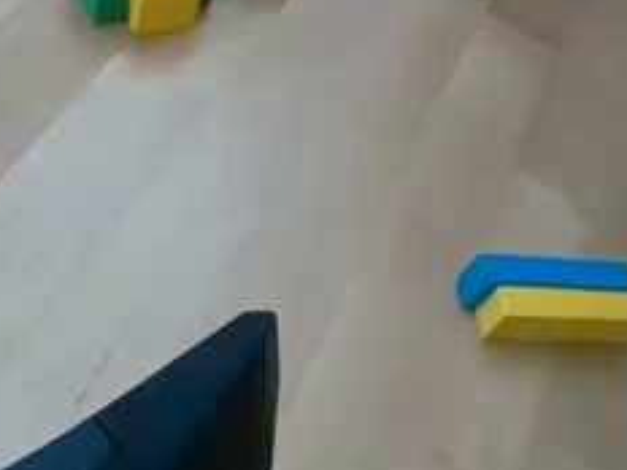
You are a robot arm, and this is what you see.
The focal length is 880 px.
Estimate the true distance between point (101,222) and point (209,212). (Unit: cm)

approximately 4.5cm

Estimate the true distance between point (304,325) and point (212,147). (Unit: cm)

approximately 9.2cm

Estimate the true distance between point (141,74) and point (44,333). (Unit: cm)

approximately 13.3cm

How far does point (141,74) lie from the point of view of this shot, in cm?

approximately 39.6cm

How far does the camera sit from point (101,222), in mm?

approximately 351mm

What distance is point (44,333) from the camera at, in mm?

approximately 322mm

